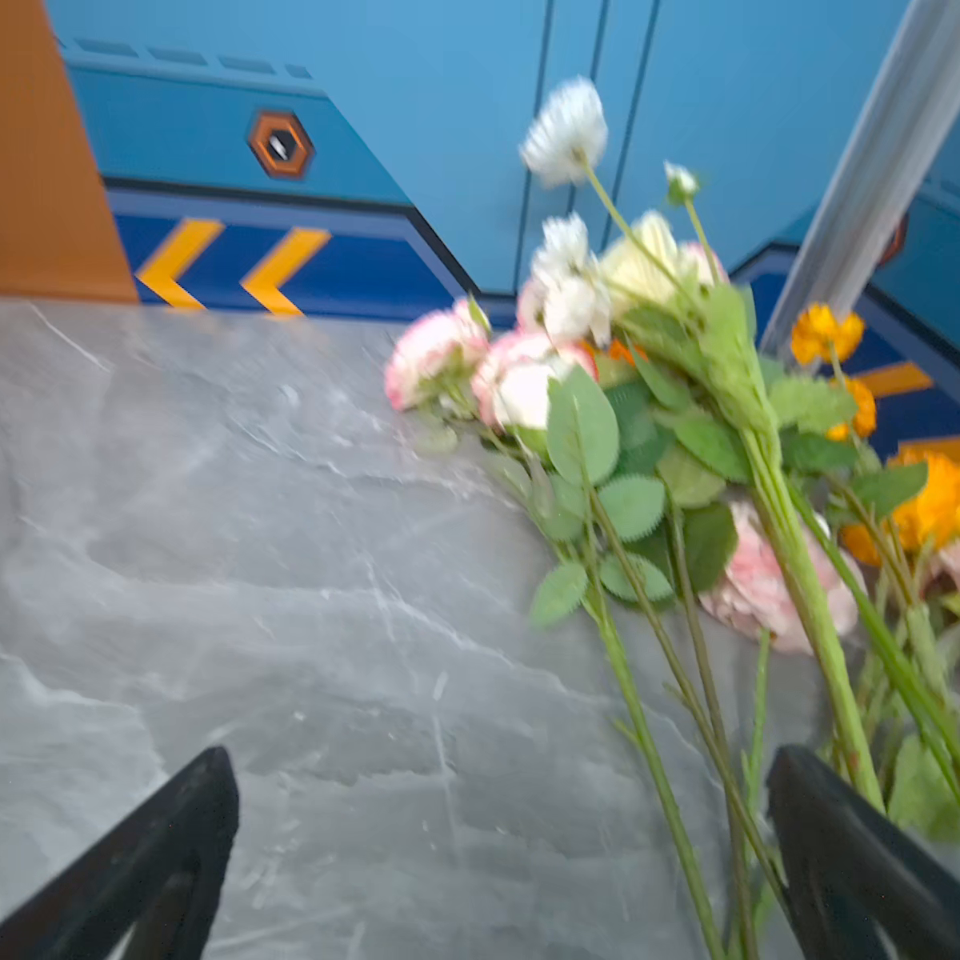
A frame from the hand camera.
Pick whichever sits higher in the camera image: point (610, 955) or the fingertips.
The fingertips
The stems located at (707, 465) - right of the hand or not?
Yep
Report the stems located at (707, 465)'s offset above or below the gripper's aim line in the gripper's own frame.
0.040 m down
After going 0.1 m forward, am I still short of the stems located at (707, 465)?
Yep
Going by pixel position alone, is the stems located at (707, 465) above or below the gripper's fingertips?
Above
